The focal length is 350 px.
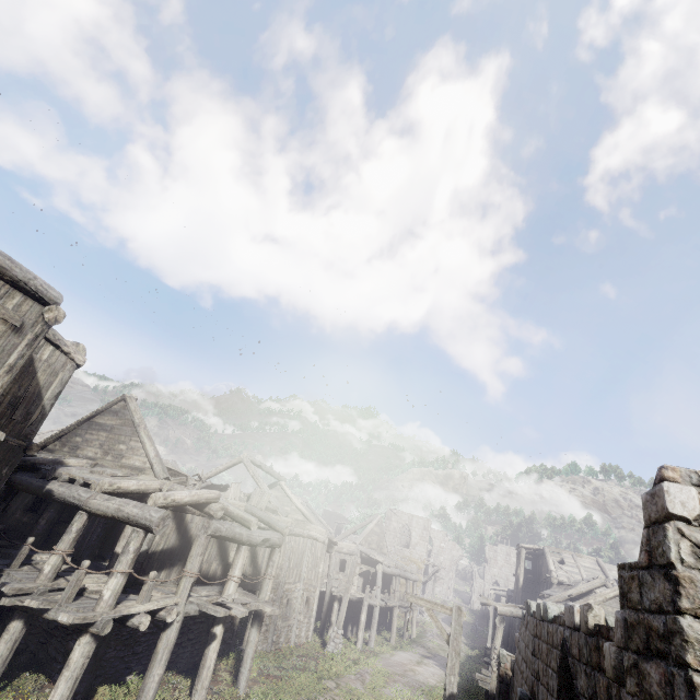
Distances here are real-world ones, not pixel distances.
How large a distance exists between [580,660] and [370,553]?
25.2 metres

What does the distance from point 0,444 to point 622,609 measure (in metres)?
12.8

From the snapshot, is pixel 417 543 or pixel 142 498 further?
pixel 417 543

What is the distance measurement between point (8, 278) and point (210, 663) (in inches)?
479

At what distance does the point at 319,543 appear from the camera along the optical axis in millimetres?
22562

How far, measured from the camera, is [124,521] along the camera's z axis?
31.2ft

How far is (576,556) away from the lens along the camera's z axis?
35.3 metres

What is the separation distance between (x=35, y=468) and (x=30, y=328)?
8223 mm

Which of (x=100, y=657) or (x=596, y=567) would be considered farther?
(x=596, y=567)

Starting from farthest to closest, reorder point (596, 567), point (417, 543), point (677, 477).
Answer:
point (417, 543), point (596, 567), point (677, 477)

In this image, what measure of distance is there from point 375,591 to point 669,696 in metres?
27.1

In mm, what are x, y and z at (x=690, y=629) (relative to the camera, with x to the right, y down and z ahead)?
(2728, 2238, 2803)

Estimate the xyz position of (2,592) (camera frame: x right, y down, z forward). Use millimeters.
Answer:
(-9131, 6370, 9203)

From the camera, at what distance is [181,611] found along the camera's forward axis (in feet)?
32.5

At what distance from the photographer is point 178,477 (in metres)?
14.6

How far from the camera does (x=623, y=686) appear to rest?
4266 mm

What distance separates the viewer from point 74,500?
10.4 meters

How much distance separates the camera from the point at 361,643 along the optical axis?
23.0 m

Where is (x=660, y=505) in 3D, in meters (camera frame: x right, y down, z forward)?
(2.95, 1.48, 3.33)

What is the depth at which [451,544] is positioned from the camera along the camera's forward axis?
65.4m

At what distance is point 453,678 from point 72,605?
9.41m

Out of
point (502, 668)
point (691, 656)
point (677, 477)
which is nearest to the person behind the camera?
point (691, 656)

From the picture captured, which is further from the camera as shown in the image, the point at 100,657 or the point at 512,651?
the point at 512,651
